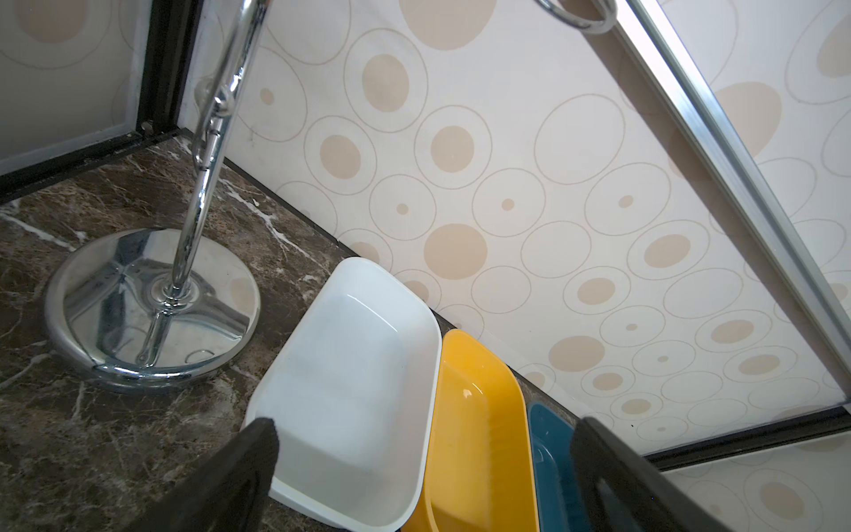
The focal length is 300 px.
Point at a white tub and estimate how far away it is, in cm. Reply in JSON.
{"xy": [344, 392], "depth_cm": 33.5}
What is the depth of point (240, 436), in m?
0.08
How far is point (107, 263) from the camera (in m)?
0.24
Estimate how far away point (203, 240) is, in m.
0.30
